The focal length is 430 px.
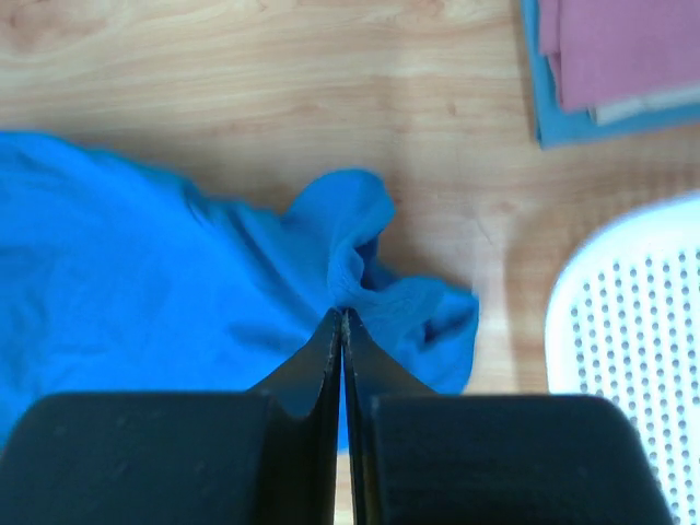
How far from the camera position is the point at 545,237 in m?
0.312

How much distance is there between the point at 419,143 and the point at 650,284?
0.194 meters

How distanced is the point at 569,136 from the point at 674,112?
5.8 cm

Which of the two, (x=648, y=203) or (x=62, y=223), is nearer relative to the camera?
(x=648, y=203)

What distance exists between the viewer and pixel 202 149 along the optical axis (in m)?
0.350

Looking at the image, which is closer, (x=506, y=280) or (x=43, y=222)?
(x=506, y=280)

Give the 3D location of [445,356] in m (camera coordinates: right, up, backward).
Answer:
(0.073, -0.069, -0.307)

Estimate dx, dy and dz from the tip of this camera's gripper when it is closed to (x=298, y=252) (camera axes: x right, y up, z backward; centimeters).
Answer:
(-3.2, 2.6, -14.8)

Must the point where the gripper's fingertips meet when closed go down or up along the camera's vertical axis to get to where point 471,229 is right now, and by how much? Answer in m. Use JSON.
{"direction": "up", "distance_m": 0.044}

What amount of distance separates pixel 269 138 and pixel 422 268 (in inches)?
6.28

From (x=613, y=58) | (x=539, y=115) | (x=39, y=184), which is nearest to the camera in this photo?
(x=613, y=58)

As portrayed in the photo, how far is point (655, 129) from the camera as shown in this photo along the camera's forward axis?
0.942 feet

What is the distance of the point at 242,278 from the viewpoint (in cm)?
31.8

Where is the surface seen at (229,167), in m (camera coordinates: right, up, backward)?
(-0.095, 0.076, -0.348)

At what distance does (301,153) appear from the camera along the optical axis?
335 mm

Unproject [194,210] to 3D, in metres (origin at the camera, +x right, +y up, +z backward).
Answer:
(-0.110, 0.036, -0.307)

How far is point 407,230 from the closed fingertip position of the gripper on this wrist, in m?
0.192

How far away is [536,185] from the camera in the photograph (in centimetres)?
30.7

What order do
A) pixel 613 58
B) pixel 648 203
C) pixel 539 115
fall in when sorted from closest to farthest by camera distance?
pixel 613 58 < pixel 539 115 < pixel 648 203

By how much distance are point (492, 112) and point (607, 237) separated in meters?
0.128

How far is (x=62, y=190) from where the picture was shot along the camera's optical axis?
345mm

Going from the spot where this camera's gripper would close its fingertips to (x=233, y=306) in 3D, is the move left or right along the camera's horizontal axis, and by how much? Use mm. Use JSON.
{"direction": "left", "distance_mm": 86}

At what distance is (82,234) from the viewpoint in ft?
1.169

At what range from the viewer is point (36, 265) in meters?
0.372

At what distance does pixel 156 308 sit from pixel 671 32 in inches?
15.44

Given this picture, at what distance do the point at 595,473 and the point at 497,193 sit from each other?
305 mm

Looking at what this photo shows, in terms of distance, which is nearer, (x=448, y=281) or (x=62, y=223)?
(x=448, y=281)
